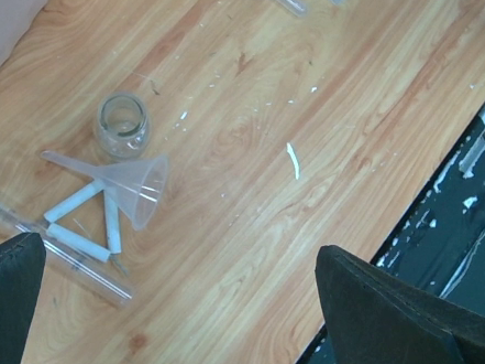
What's the along-axis gap between the gripper tips and the thin rod at pixel [6, 215]?
A: 277 millimeters
B: 149 millimeters
=> B
Horizontal alignment with the thin rod at pixel [6, 215] requires moving which way, left or right?
A: right
B: left
=> B
lateral delta fingertips to the white triangle at pixel [84, 230]
A: left: 82 millimeters
B: right: 82 millimeters
=> A
Compute the lateral displacement of the funnel at pixel [134, 186] from the center of the fingertips.
A: right: 39 millimeters
B: left: 39 millimeters
=> B
